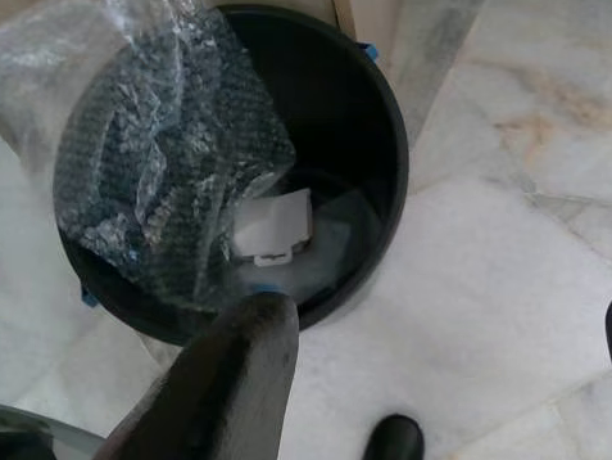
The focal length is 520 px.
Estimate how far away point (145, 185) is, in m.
0.451
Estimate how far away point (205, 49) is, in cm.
43.3
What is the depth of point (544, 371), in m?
0.628
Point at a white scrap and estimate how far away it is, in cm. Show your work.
Pixel: (273, 225)
Opposite edges: (267, 197), (279, 264)
Apparent span = sqrt((279 - 267)**2 + (264 - 197)**2) = 68 px
Physical span ~ 8.3 cm
Distance from the camera = focal length * physical span / apparent span = 520 * 8.3 / 68 = 63.5 cm
